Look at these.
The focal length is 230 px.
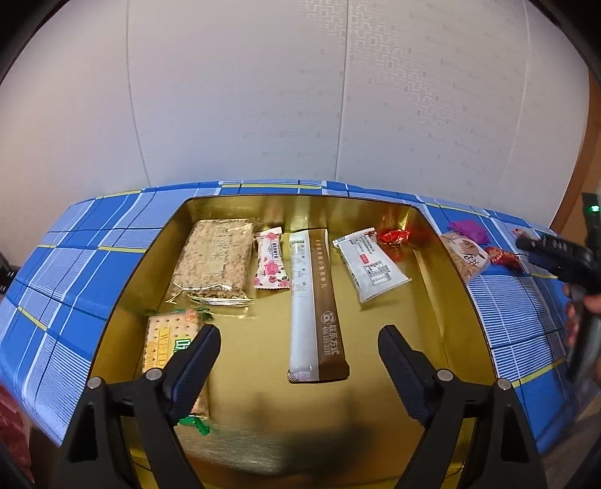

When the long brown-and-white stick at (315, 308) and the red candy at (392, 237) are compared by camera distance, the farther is the red candy.
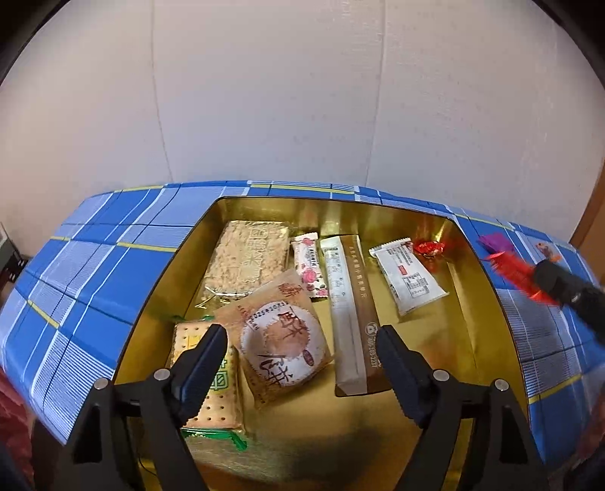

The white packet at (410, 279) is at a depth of 20.1 cm.
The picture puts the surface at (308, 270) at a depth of 21.6 cm.
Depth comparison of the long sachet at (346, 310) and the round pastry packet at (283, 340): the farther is the long sachet.
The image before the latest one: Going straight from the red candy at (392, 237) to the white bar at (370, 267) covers 6.5 cm.
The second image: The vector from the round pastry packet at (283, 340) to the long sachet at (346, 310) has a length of 6.3 cm.
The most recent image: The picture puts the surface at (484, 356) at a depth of 14.4 cm.
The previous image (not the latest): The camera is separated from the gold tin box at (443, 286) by 18.6 cm.
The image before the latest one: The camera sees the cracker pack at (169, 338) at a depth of 15.3 cm.
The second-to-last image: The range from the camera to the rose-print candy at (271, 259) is 22.6 cm.
